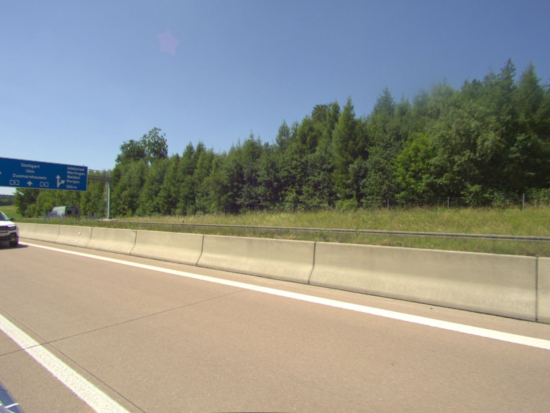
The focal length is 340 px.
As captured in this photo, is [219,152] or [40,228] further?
[219,152]

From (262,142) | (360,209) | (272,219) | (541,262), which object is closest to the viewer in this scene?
(541,262)

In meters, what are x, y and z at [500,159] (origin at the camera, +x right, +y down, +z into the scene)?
(19.39, -3.90, 30.73)

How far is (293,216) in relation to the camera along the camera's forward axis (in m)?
37.0

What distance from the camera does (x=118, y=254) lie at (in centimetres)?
1149

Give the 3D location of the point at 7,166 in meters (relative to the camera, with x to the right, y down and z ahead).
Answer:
(-37.75, -5.52, 46.25)

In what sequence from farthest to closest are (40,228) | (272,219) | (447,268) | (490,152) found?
1. (272,219)
2. (490,152)
3. (40,228)
4. (447,268)

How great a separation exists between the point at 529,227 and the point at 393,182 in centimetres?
1416

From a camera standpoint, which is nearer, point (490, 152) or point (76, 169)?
point (490, 152)

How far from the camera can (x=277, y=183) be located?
44.4m

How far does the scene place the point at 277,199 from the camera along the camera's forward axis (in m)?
43.6

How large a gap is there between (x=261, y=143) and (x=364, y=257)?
57993 mm

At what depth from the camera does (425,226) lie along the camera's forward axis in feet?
88.6

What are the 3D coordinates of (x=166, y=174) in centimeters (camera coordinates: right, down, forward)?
(-2131, -610, 6600)

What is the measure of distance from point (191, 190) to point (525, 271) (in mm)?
55078

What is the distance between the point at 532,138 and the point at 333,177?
18024 mm

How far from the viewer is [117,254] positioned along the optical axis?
11528 mm

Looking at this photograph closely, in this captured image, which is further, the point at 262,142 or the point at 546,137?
the point at 262,142

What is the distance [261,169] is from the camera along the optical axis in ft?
157

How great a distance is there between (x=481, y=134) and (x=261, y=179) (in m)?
26.1

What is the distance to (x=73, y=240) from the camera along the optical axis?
14318 millimetres

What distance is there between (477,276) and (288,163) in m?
38.5

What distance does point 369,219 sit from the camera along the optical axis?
30376mm
